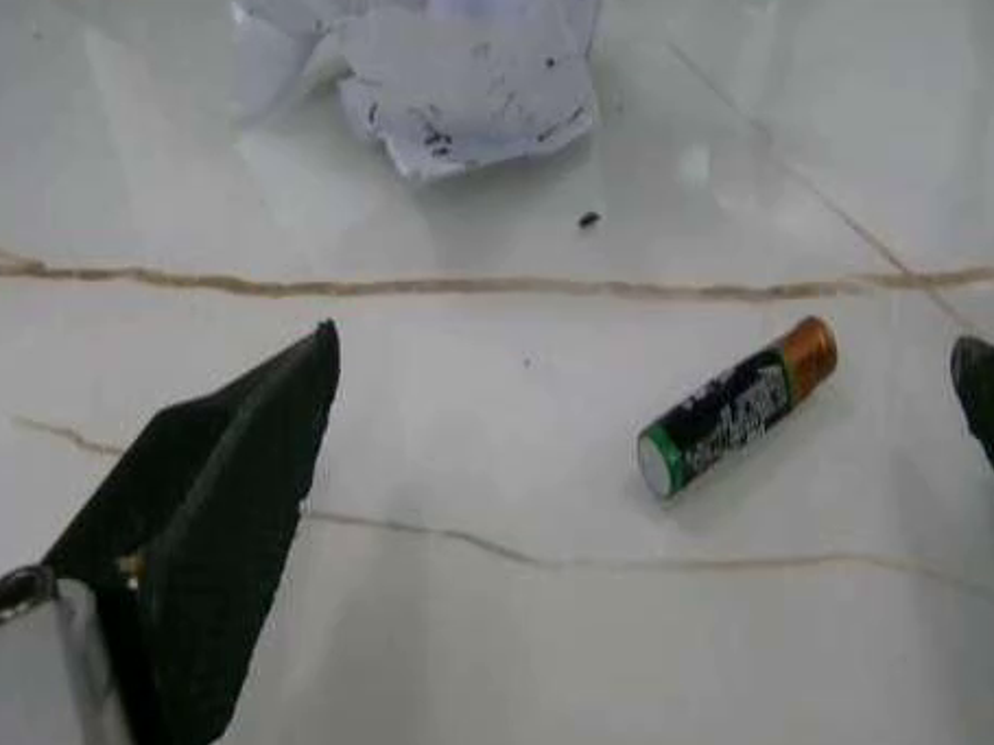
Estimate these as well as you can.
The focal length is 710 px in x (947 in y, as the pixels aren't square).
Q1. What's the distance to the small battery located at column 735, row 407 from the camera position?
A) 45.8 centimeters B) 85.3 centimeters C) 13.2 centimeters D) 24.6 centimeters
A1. C

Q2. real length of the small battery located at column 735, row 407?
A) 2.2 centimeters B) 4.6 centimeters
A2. B

